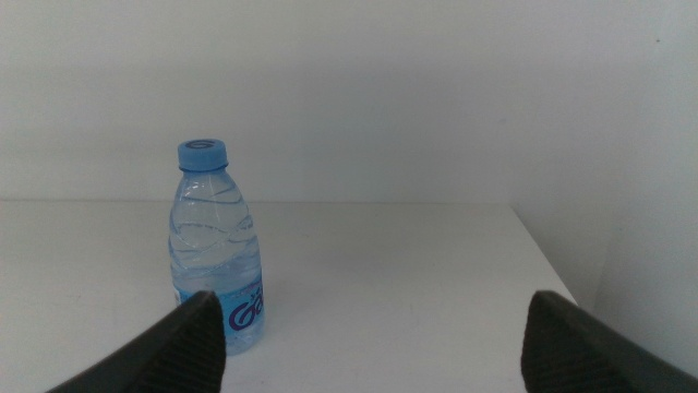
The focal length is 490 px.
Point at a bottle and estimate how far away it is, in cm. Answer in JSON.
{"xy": [214, 245], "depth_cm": 34.4}
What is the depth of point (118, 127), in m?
0.609
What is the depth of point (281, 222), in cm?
60.3
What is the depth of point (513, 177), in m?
0.636
